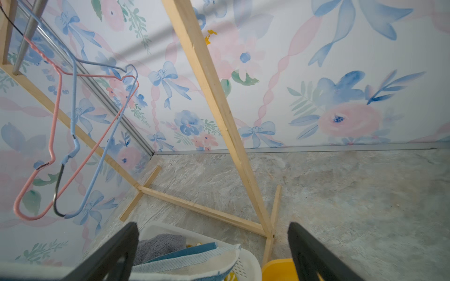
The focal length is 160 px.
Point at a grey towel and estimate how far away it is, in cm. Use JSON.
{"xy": [166, 243], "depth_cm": 33.3}
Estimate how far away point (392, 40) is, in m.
0.34
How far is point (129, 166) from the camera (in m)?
0.90
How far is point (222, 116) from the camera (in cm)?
19.3
